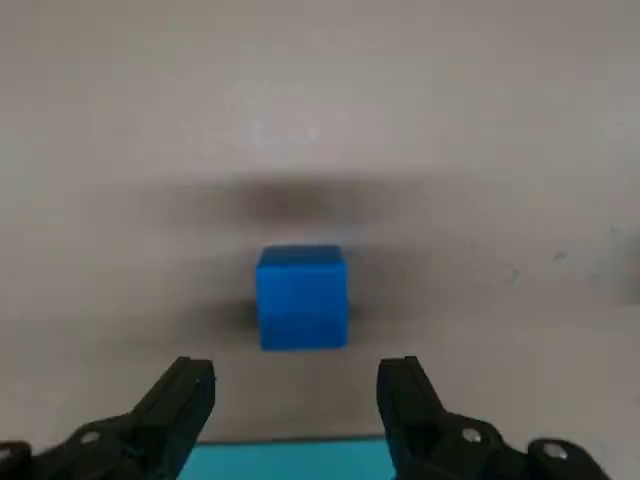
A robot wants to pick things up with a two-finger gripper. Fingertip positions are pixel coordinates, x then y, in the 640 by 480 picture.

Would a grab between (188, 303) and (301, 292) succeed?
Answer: No

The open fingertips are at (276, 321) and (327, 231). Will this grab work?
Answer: No

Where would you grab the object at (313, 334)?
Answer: [[245, 291], [357, 288]]

